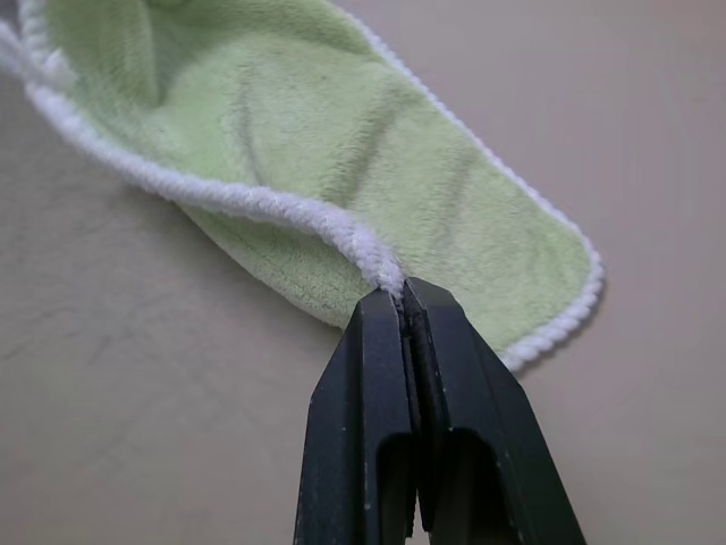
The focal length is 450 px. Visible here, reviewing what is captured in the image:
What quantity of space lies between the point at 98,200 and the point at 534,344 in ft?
0.663

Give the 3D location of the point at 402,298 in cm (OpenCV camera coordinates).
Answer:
(0.9, 0.5, 9.2)

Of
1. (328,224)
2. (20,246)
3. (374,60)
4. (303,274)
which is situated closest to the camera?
(328,224)

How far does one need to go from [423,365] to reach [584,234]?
0.179 metres

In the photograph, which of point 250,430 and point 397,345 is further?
point 250,430

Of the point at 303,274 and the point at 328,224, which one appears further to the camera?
the point at 303,274

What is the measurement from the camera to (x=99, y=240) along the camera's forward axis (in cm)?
19.4

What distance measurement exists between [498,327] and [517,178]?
9.1 cm

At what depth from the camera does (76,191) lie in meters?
0.207

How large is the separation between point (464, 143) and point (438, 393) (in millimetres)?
204

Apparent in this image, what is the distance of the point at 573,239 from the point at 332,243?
0.147 metres

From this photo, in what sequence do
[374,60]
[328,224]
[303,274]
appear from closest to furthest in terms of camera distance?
[328,224]
[303,274]
[374,60]

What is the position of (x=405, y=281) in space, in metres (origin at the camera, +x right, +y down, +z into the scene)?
(0.010, 0.002, 0.094)

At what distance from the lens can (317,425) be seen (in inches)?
2.43

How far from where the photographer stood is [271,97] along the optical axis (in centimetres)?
22.4

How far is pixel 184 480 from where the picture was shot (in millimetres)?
144

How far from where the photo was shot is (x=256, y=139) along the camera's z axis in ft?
0.669

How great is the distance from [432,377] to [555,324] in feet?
0.452

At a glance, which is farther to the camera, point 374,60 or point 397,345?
point 374,60

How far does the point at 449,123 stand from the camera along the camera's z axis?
0.252m

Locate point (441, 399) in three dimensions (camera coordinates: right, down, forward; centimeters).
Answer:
(1.2, 1.8, 6.3)

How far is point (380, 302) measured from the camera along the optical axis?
0.084 metres

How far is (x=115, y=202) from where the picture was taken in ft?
0.672
